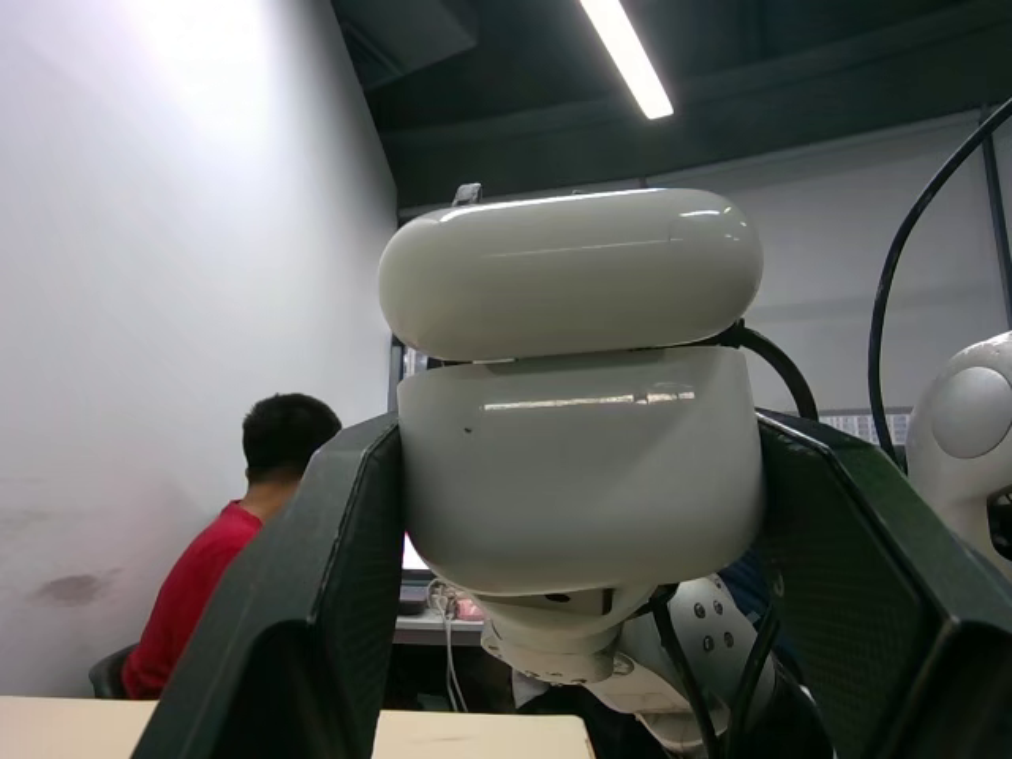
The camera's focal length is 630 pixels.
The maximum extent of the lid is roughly 5.1 cm.
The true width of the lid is 2.1 cm.
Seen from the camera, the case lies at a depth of 8.7 cm.
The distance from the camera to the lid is 8.1 cm.
